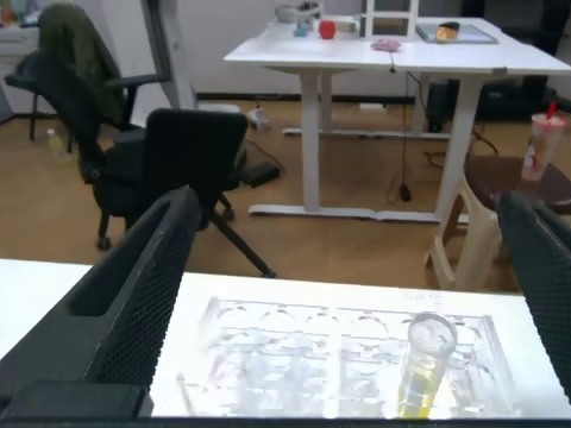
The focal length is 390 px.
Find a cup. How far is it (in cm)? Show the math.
Pixel: (548, 128)
Opposite edges: (537, 181), (549, 118)
Span in the image = sqrt((549 - 537)**2 + (181 - 118)**2) = 64 px
Actual span ~ 18.0 cm
Depth = focal length * actual span / span in the image = 390 * 18.0 / 64 = 109.7 cm
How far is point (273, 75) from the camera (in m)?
3.050
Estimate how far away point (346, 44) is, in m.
1.536
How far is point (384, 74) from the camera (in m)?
2.993
